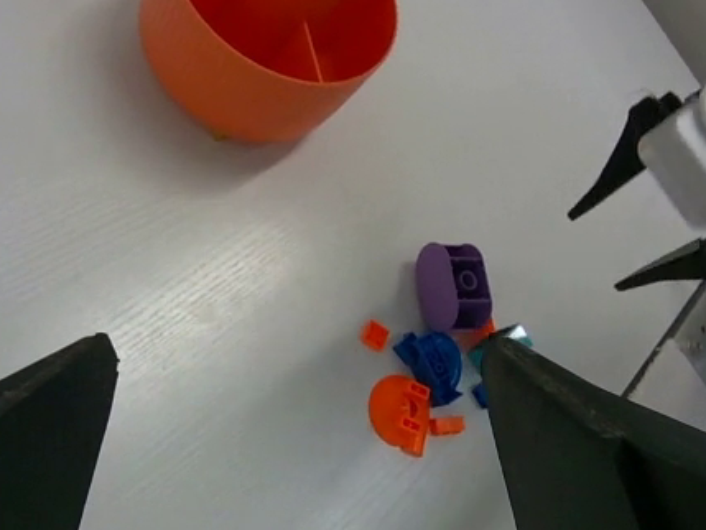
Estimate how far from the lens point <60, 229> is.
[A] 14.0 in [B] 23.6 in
A
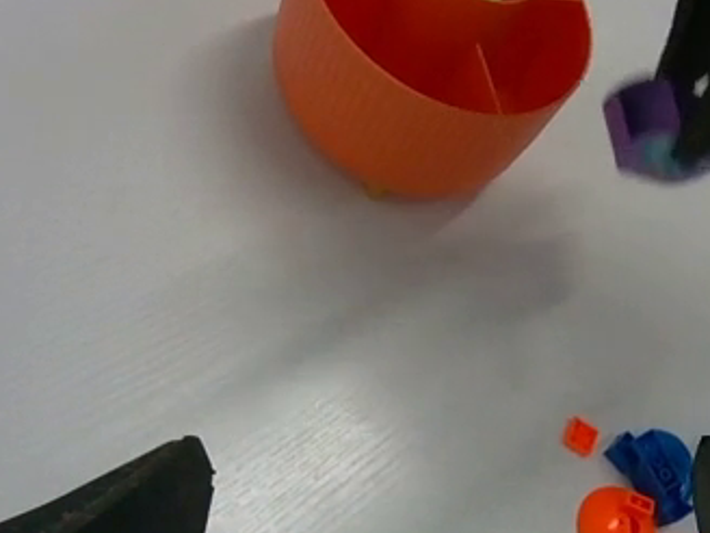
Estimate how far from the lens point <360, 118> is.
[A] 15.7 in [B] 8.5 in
A
